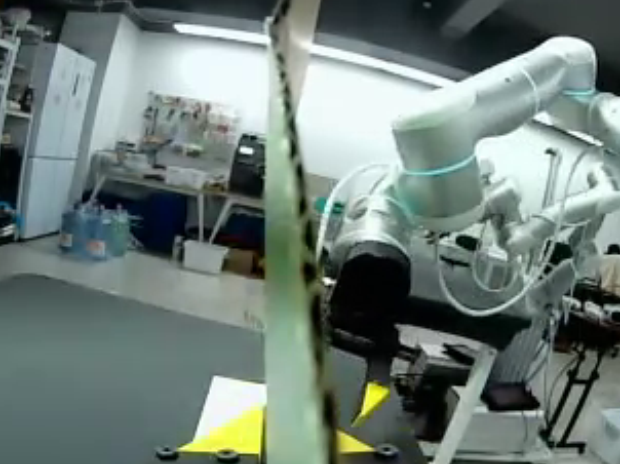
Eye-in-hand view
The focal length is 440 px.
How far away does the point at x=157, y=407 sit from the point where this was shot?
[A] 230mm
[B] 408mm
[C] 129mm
B
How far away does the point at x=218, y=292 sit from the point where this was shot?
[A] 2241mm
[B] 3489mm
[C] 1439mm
B
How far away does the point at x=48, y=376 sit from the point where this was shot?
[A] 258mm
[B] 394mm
B
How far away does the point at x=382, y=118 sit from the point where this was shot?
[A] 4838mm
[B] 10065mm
A
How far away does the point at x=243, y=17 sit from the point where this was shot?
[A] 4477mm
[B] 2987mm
A
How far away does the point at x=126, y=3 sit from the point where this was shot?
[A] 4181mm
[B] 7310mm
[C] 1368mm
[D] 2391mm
A
